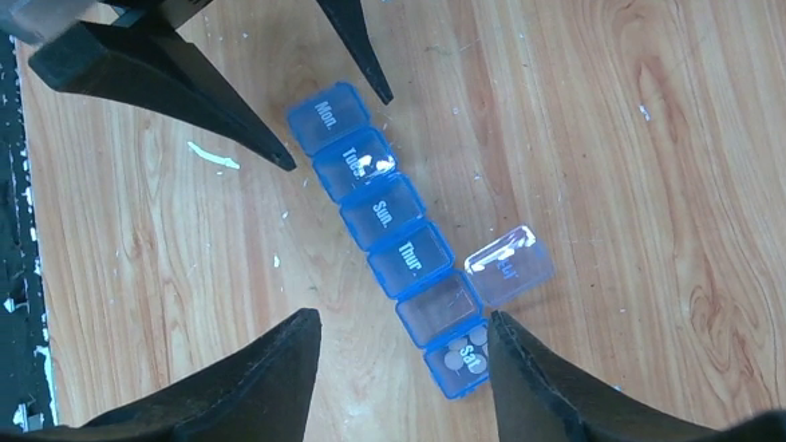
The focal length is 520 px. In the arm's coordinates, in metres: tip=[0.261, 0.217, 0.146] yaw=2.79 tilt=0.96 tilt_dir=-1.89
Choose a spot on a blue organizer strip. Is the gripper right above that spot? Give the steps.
Blue organizer strip: pixel (438, 307)
Spot straight below the gripper: (418, 317)
Gap right in the picture ≈ 0.010 m
Gap up in the picture ≈ 0.006 m
Picture right, in the arm's axes = (cos(yaw), sin(yaw)) = (cos(2.79), sin(2.79)) = (-0.939, 0.344)
Picture up, in the arm's axes = (-sin(yaw), cos(yaw)) = (-0.344, -0.939)
Move = gap right × picture right + gap up × picture up = 0.010 × (-0.939, 0.344) + 0.006 × (-0.344, -0.939) = (-0.011, -0.002) m
New position = tip + move = (0.261, 0.217) + (-0.011, -0.002) = (0.250, 0.215) m
Length of the move = √((-0.011)² + (-0.002)²) = 0.011 m
Lined up (within 0.02 m)? 0.011 < 0.02, so yes
